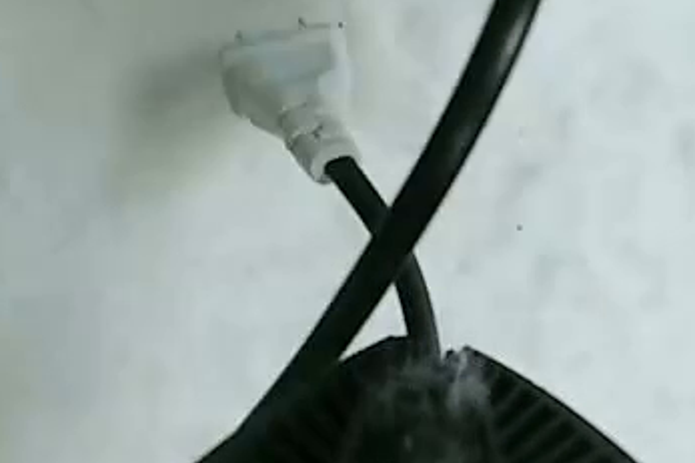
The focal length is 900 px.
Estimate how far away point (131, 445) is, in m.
0.195
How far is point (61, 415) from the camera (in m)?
0.193
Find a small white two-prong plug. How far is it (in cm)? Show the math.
Position in the image: (289, 83)
Edge pixels: (234, 112), (346, 100)
Size in pixels = sqrt((346 - 234)^2 + (112 - 100)^2) = 113 px
True size: about 2.3 cm
Distance from the camera = focal length * true size / size in pixels = 900 * 2.3 / 113 = 18.3 cm
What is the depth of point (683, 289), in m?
0.204
